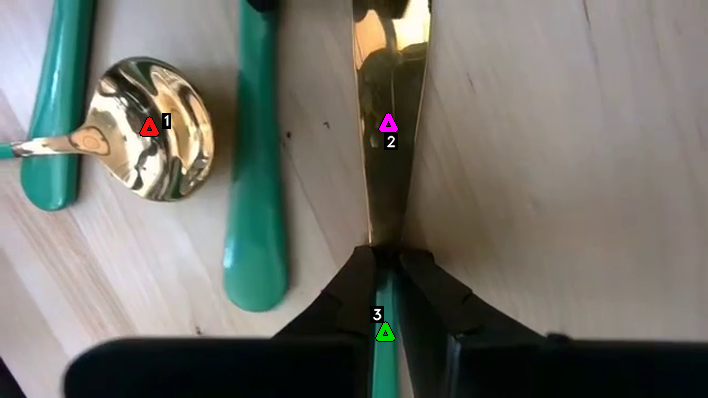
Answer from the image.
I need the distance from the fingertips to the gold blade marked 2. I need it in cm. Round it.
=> 4 cm
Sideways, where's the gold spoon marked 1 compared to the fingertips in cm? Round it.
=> left: 6 cm
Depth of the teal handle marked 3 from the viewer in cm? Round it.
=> 11 cm
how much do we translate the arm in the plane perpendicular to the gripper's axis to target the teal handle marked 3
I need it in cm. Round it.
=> left: 0 cm, then down: 2 cm
